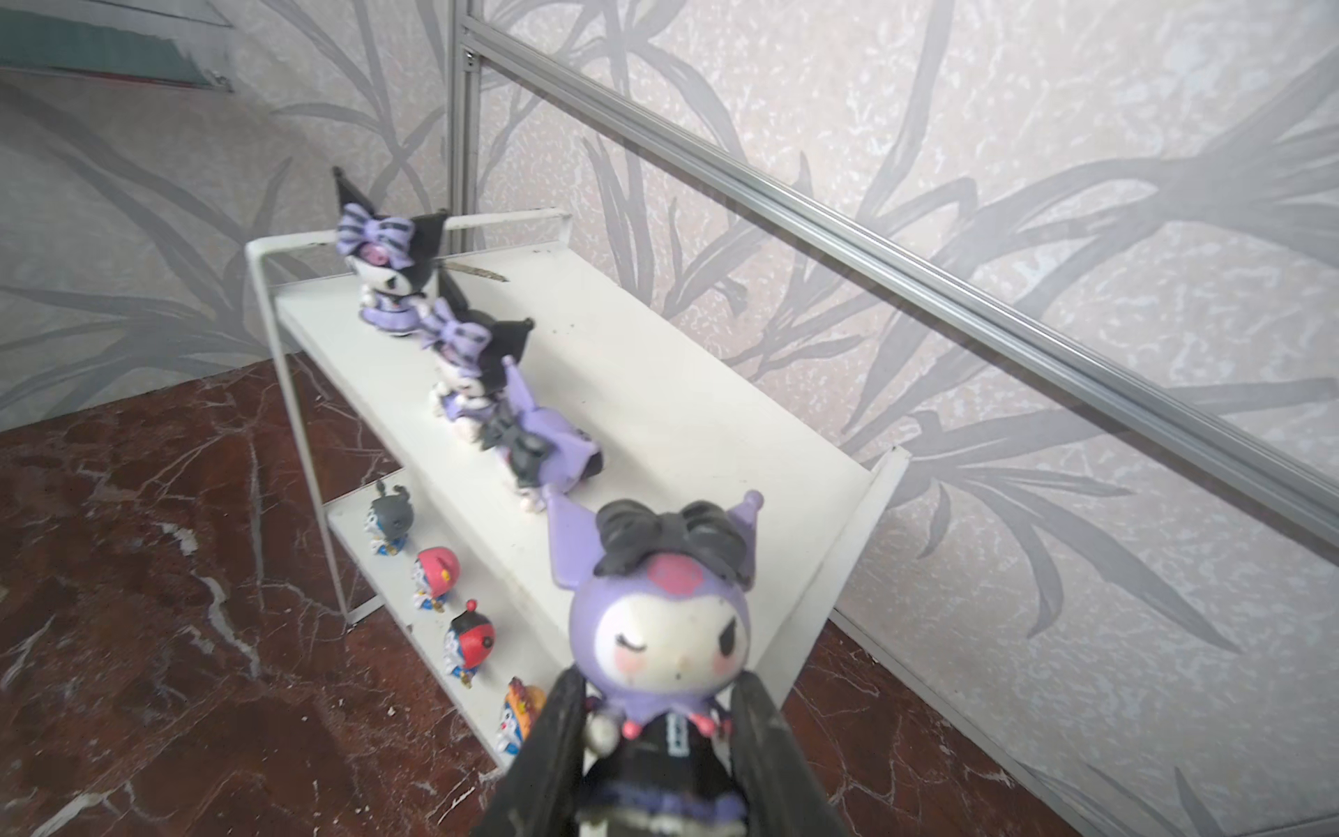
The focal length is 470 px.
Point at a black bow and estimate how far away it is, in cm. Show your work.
Location: (527, 448)
Endpoints: (487, 421), (540, 468)
Apparent size = √((540 − 487)² + (468 − 421)²) = 71 px
True size ≈ 2.7 cm
Distance = focal length × true size ÷ apparent size = 470 × 2.7 ÷ 71 = 17.9 cm
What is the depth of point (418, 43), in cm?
63.5
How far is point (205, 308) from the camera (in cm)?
61.6
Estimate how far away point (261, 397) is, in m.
0.602
